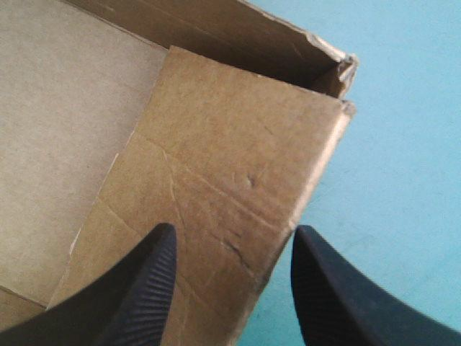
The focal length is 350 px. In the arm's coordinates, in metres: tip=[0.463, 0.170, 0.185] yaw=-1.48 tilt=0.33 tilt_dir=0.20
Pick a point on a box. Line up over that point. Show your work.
Box: pixel (226, 153)
Where the gripper would land: (233, 249)
Offset right in the picture ~ -0.004 m
Offset up in the picture ~ 0.033 m
Picture right, in the arm's axes = (cos(yaw), sin(yaw)) = (cos(-1.48), sin(-1.48)) = (0.091, -0.996)
Picture up, in the arm's axes = (-sin(yaw), cos(yaw)) = (0.996, 0.091)
Move = offset right * picture right + offset up * picture up = -0.004 * (0.091, -0.996) + 0.033 * (0.996, 0.091) = (0.033, 0.007) m
New position = tip + move = (0.463, 0.170) + (0.033, 0.007) = (0.496, 0.177) m
Length of the move = sqrt(0.033**2 + 0.007**2) = 0.034 m
Lined up before the move (within 0.02 m)? 0.034 >= 0.02, so no
